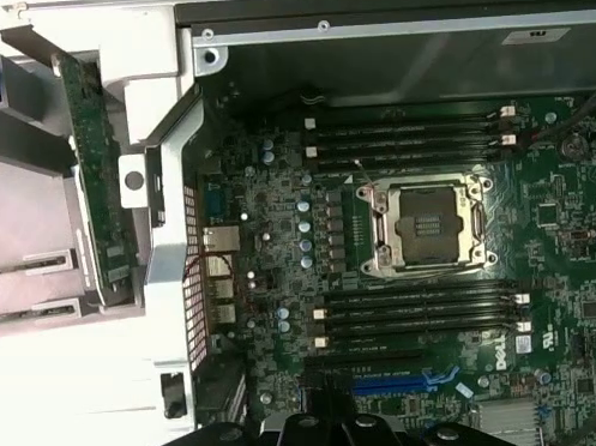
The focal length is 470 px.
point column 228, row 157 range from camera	35.7 cm.
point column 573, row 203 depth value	35.6 cm.
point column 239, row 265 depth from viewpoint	35.3 cm.
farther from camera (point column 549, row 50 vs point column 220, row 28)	Point column 549, row 50.
